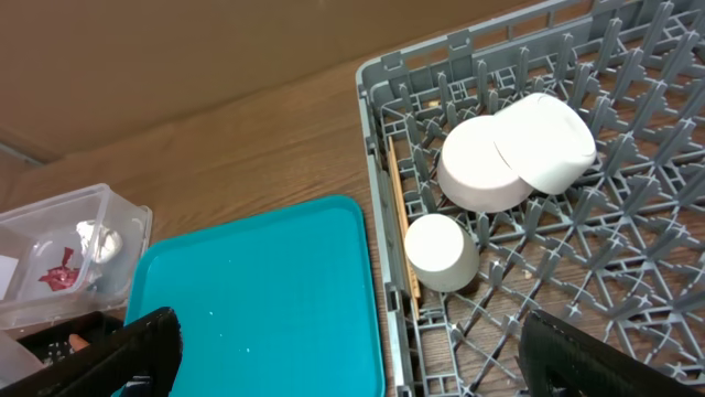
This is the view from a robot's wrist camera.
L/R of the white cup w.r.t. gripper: right
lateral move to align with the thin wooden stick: 6 centimetres to the right
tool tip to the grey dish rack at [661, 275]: 42 centimetres
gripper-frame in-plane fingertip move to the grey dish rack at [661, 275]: 32 centimetres to the right, 15 centimetres down
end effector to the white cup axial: 21 centimetres
